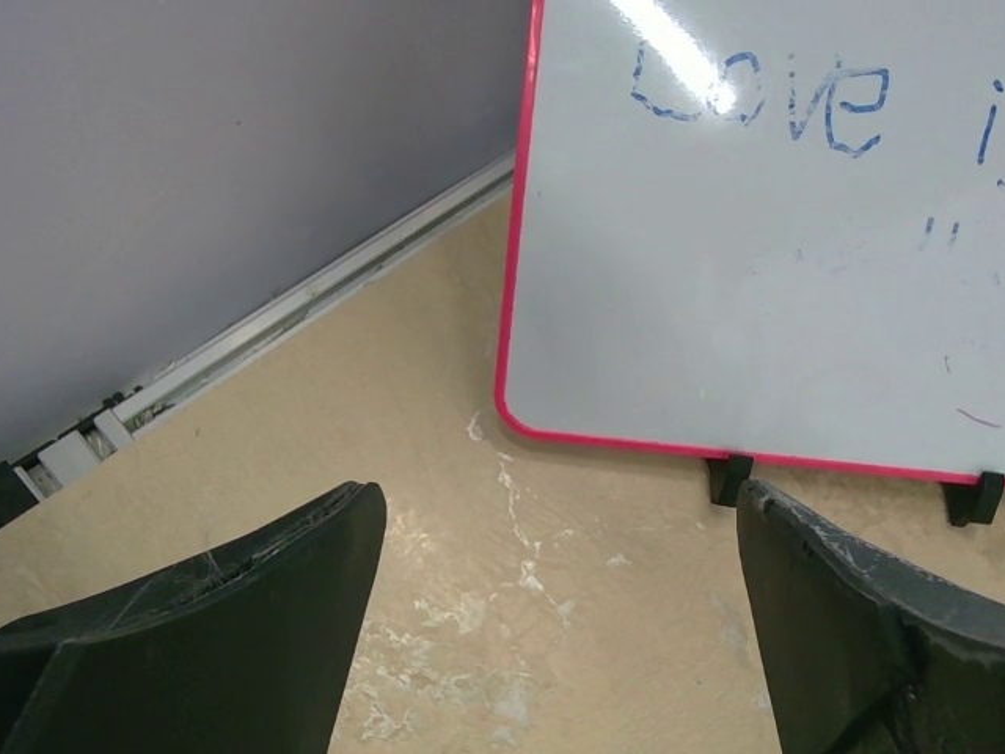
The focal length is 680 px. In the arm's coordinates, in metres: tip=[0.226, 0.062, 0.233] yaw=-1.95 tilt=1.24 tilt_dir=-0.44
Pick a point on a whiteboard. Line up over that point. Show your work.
Whiteboard: pixel (880, 228)
Spot straight below the gripper: (503, 598)
Offset right in the image ≈ 0.164 m
Offset up in the image ≈ 0.159 m
Image right, in the arm's axes = (cos(yaw), sin(yaw)) = (cos(-1.95), sin(-1.95)) = (-0.370, -0.929)
Image up, in the arm's axes = (-sin(yaw), cos(yaw)) = (0.929, -0.370)
Move = offset right × image right + offset up × image up = 0.164 × (-0.370, -0.929) + 0.159 × (0.929, -0.370) = (0.087, -0.211) m
Goal = tip + move = (0.226, 0.062) + (0.087, -0.211) = (0.313, -0.149) m
Length of the move = √(0.087² + (-0.211)²) = 0.228 m
Lined up before the move (within 0.02 m)? 0.228 ≥ 0.02, so no
